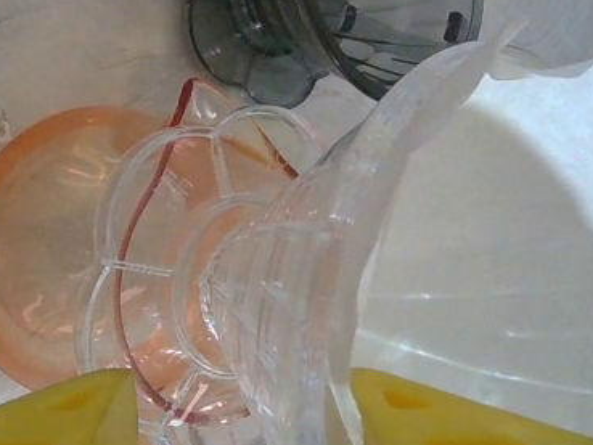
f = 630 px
Query: Estimate the distance that separates point (479,312) and the white paper filter at pixel (529,241). I need it in centimeters.
Result: I'd say 2.2 cm.
Query: What's the camera depth reading for the white paper filter at pixel (529,241), in centimeters?
Result: About 14.6 cm from the camera.
Query: What depth would a depth sensor at the camera report for point (220,39), in centimeters?
Result: Maybe 25.5 cm.
Query: Say how far point (507,232) is from point (585,16). I need it in centimeters.
Result: roughly 44.4 cm
Query: Report the depth value at point (450,306). I need it in centimeters.
Result: Its depth is about 15.6 cm.
Query: Tell me: point (507,232) or point (585,16), which is nearer the camera?
Result: Point (507,232) is closest.
